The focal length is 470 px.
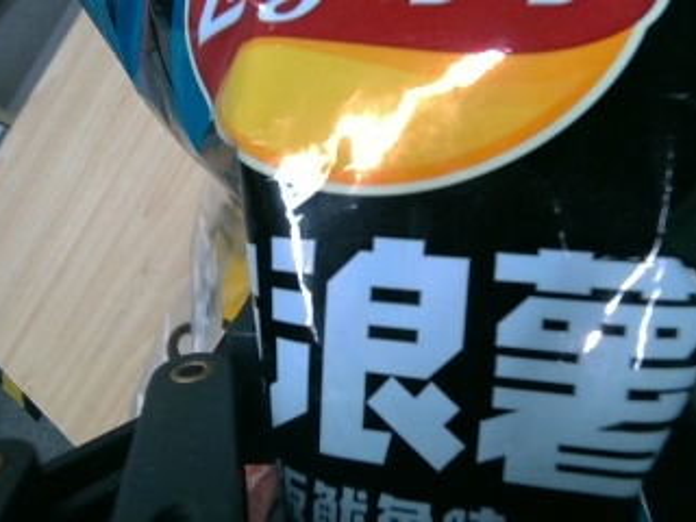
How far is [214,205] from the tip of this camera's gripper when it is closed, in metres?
0.158

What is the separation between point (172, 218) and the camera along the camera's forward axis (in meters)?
0.350

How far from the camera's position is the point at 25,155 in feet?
1.369

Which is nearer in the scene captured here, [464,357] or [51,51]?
[464,357]

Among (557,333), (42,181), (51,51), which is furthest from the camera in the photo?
(51,51)

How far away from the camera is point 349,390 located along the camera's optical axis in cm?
6.5

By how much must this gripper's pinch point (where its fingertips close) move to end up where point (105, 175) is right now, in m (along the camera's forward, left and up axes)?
(0.268, 0.206, 0.075)

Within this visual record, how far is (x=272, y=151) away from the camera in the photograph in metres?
0.062

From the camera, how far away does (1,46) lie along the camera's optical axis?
1.486 m

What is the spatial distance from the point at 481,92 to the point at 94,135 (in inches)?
16.20

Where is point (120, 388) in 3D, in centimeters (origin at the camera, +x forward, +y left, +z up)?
(34.0, 16.0, -9.0)

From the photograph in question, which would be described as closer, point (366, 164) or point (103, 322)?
point (366, 164)

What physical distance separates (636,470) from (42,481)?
8.2 cm

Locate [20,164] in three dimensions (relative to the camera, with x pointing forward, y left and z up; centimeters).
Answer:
(41.8, 28.1, 8.3)

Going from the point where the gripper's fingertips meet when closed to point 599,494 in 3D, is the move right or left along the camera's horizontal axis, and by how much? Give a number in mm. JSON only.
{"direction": "right", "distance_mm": 19}

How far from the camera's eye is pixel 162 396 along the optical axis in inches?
2.89

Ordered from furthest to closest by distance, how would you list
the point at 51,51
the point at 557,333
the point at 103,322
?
1. the point at 51,51
2. the point at 103,322
3. the point at 557,333

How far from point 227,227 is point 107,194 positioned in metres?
0.179

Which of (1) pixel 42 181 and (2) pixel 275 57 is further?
(1) pixel 42 181

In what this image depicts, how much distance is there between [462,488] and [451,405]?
13 mm

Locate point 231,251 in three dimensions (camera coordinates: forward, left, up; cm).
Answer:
(25.7, 6.2, 0.5)

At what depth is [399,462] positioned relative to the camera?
0.214ft

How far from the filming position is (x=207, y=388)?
2.98 inches

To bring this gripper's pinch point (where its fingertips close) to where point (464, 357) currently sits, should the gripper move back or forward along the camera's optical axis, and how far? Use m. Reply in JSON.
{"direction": "back", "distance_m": 0.053}

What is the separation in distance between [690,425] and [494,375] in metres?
0.031

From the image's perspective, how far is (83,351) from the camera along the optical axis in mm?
358

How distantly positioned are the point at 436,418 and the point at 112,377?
34.1 cm
